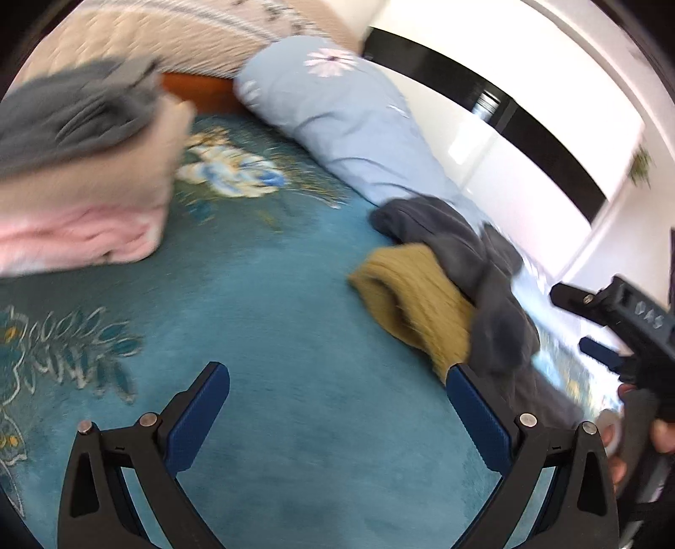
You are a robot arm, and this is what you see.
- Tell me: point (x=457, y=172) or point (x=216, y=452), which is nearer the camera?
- point (x=216, y=452)
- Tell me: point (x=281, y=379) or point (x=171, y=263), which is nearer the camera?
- point (x=281, y=379)
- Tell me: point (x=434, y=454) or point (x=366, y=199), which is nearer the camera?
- point (x=434, y=454)
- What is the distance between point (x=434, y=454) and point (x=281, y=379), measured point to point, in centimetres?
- approx. 14.2 centimetres
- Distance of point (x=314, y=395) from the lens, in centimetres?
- approx. 18.4 centimetres
